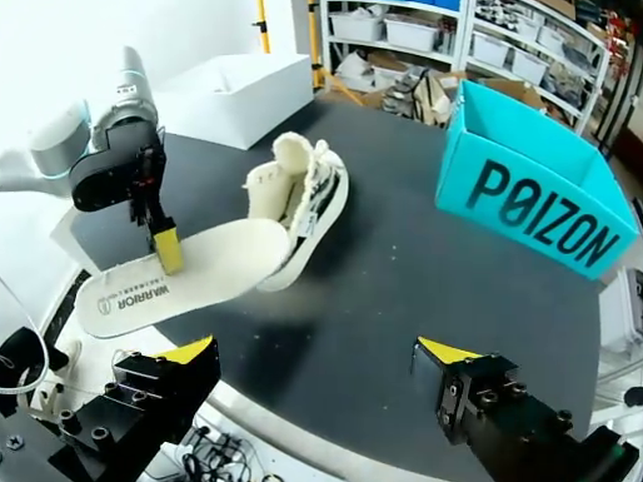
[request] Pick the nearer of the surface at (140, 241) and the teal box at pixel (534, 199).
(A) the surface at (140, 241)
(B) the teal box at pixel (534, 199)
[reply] (B)
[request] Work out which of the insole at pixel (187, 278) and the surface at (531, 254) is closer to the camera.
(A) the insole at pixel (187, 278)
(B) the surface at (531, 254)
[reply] (A)
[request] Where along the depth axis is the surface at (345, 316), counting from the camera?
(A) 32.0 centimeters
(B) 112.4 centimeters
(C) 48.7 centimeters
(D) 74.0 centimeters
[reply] (A)
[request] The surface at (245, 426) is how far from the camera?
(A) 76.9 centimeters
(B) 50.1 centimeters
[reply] (A)
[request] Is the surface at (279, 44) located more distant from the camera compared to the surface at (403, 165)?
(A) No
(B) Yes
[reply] (B)
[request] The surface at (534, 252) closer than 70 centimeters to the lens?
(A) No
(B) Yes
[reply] (B)
